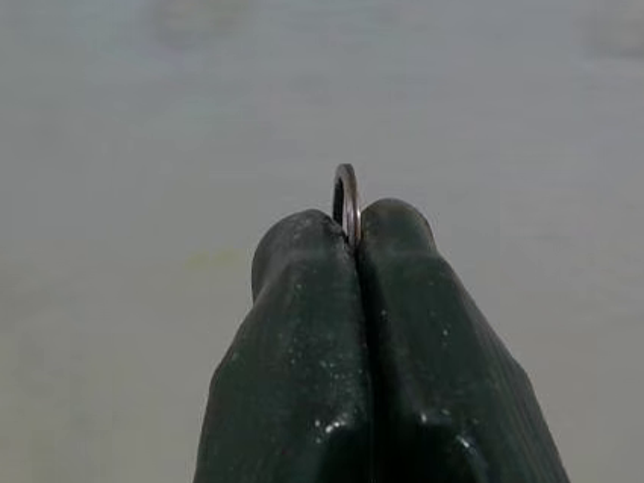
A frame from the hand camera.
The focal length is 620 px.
### How far from the camera would you say point x=141, y=74 is? (Unit: m) Answer in a sentence.
It's 0.407 meters away.

### Looking at this photo, what's the depth of point x=14, y=11? (Unit: m) Tell me briefly.
Roughly 0.400 meters from the viewpoint.

### Estimate the distance from the camera to point x=434, y=330. (Unit: m) Tell me briefly.
0.066 meters or so.

### Quick one: depth of point x=397, y=133? (Unit: m) Answer in a sentence.
The camera is 0.394 meters from point x=397, y=133.

### If you measured straight from point x=14, y=11 to point x=337, y=368 with a ruler, what would you get? (Unit: m) Answer in a sentence.
My estimate is 0.434 meters.

